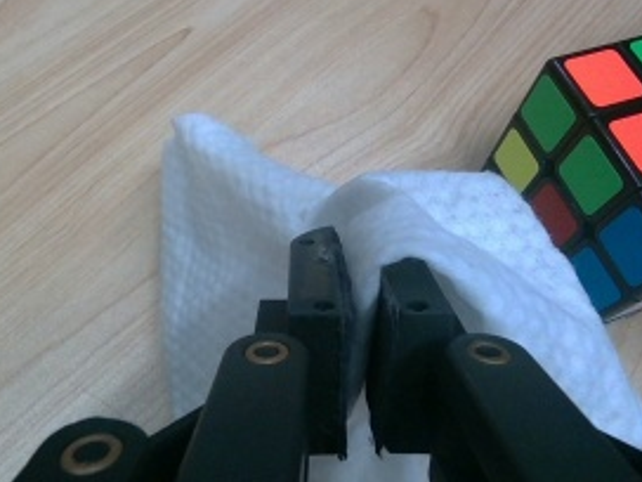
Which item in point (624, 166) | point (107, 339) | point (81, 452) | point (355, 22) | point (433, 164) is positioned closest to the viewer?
point (81, 452)

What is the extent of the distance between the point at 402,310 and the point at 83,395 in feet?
0.351

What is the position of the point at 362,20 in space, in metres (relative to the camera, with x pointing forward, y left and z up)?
(0.202, -0.016, 0.086)

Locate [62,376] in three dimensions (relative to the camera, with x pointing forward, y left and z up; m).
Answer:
(0.137, 0.071, -0.037)

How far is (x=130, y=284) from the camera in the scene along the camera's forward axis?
0.491 feet

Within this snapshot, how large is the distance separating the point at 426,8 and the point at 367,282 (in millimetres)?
164

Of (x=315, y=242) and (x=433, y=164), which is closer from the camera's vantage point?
(x=315, y=242)

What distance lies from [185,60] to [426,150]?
0.094 m

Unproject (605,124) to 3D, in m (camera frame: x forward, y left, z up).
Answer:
(0.113, -0.061, 0.025)

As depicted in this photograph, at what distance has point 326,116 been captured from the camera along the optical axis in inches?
7.11

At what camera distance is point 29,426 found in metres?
0.131

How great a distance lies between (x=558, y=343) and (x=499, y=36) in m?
0.160

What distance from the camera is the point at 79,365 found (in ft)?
0.455

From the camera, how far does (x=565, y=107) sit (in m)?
0.120

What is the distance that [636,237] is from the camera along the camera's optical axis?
0.358 feet

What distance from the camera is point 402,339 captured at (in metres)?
0.066

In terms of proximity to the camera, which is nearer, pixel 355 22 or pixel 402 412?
pixel 402 412

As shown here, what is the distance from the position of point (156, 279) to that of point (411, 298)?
0.102 m

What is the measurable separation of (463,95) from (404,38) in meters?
0.033

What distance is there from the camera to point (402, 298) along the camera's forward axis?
0.069 metres

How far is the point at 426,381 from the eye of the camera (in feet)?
0.225

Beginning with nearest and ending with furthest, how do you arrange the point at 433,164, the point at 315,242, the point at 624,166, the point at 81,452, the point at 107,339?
the point at 81,452
the point at 315,242
the point at 624,166
the point at 107,339
the point at 433,164
